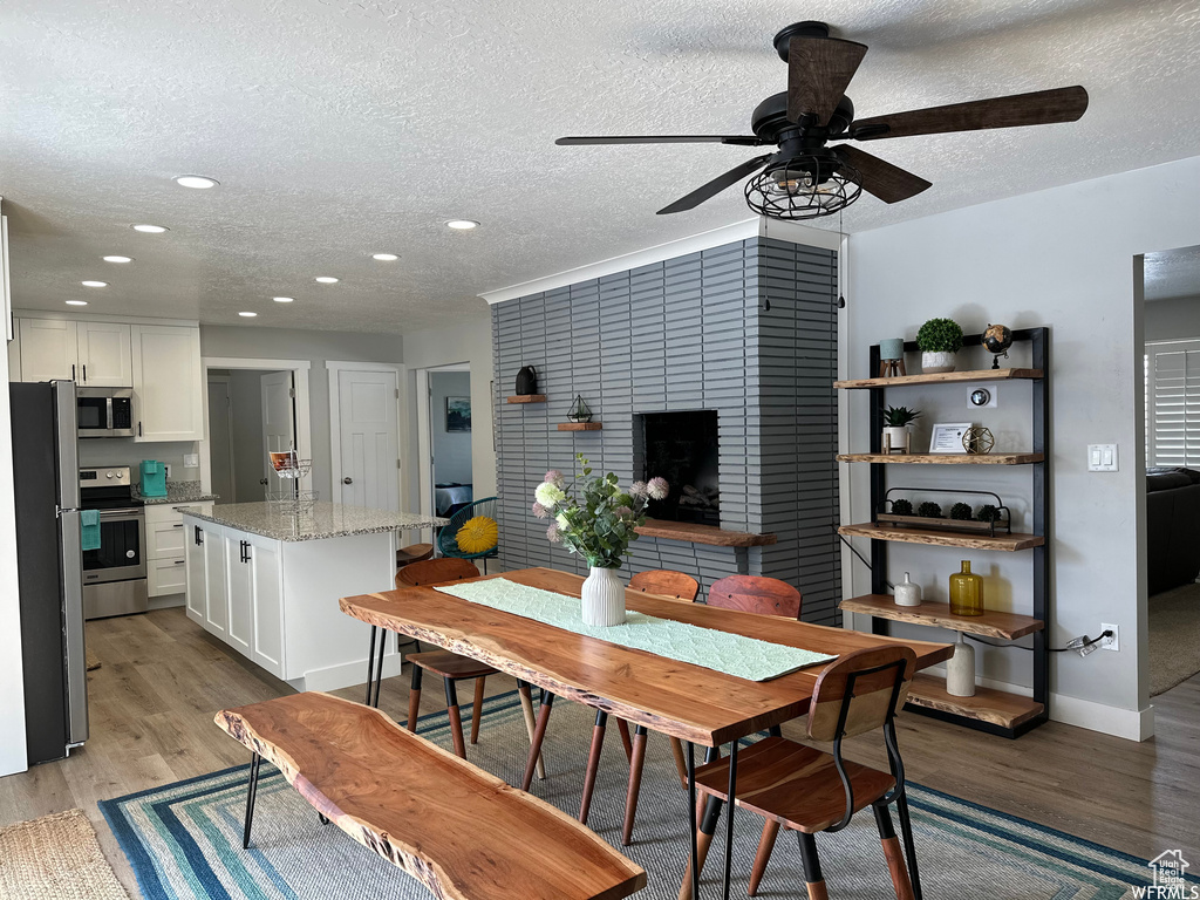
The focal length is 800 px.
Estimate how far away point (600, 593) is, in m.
2.445
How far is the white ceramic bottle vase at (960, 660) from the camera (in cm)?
350.4
